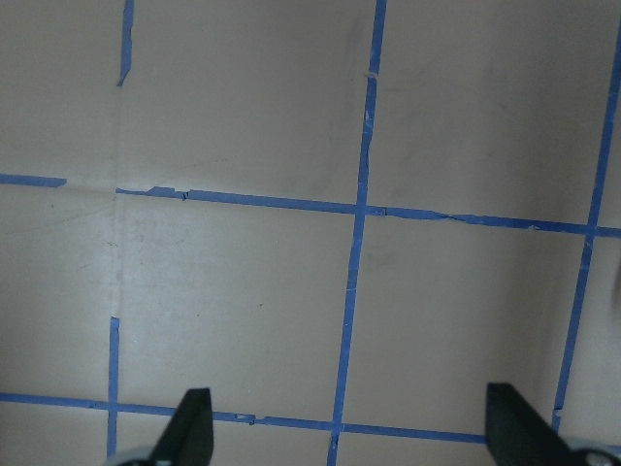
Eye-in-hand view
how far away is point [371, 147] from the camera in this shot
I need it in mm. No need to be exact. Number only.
454
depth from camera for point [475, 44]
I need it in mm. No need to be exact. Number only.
439
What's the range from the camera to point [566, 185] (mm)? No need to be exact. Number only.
458
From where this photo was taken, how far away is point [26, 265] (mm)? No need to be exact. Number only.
473
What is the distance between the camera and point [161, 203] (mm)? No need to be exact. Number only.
463
